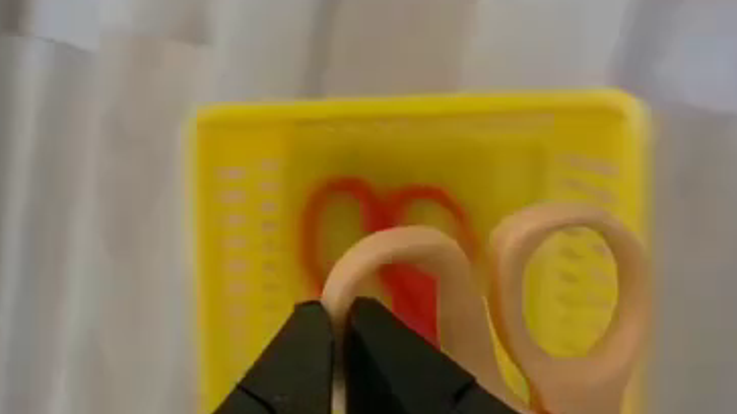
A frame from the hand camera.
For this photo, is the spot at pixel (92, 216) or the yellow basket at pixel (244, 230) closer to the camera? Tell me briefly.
The yellow basket at pixel (244, 230), by the look of it.

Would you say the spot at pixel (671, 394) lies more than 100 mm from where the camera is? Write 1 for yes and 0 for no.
1

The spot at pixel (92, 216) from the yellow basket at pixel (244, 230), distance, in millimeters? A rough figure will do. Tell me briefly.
Looks like 85 mm.

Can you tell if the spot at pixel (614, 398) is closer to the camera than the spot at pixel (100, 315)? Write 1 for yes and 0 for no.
1

